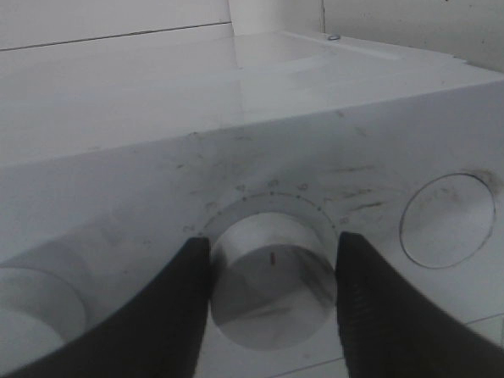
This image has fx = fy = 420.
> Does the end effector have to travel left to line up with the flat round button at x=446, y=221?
no
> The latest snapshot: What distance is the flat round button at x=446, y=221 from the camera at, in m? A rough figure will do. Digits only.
0.14
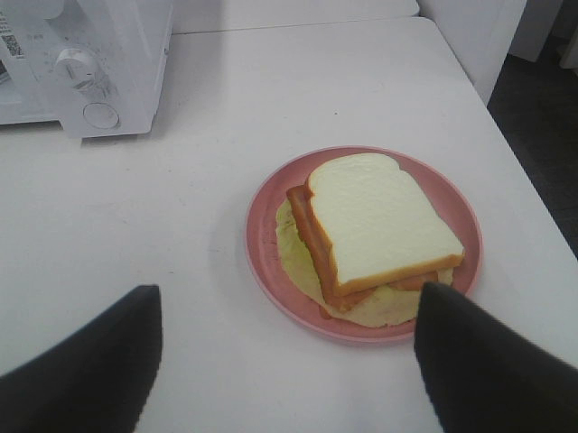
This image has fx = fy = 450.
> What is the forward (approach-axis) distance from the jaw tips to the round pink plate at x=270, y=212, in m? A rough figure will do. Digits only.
0.30
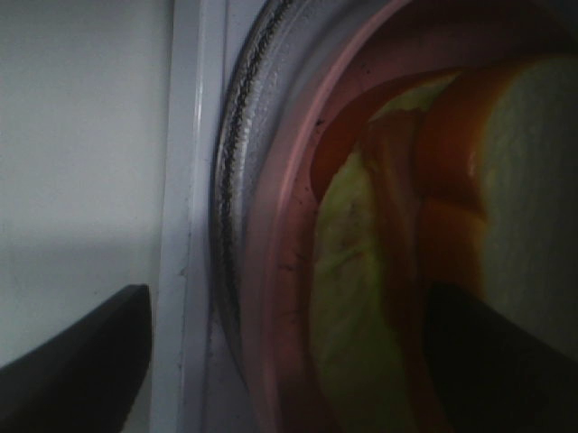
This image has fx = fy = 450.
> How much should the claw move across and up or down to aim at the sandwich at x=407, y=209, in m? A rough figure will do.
right 0.04, up 0.02
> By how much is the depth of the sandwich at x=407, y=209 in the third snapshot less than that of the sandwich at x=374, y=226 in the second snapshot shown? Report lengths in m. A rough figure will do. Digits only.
0.23
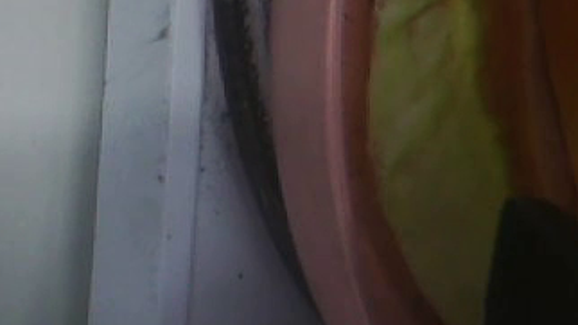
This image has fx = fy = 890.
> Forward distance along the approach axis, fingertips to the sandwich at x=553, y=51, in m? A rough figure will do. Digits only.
0.07
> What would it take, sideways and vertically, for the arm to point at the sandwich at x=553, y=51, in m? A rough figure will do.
right 0.07, up 0.00
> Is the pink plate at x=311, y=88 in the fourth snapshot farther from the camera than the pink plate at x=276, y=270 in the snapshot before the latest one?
yes
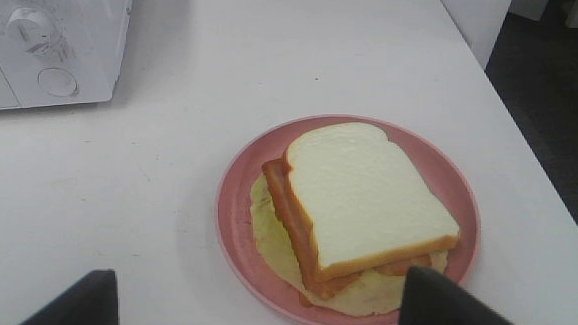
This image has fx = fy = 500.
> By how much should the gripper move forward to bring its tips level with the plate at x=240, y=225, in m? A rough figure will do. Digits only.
0.27
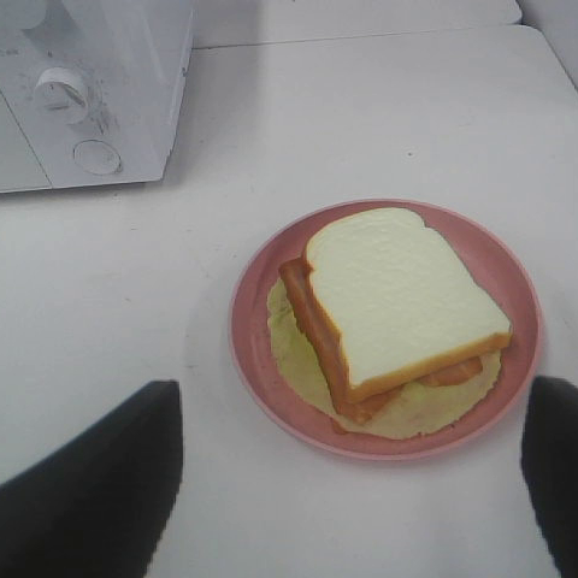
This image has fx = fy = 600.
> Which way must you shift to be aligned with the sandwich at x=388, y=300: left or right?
right
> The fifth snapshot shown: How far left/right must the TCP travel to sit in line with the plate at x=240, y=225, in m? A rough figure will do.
left 0.01
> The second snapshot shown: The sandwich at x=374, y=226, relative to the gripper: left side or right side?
right
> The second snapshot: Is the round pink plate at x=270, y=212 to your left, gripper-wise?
yes
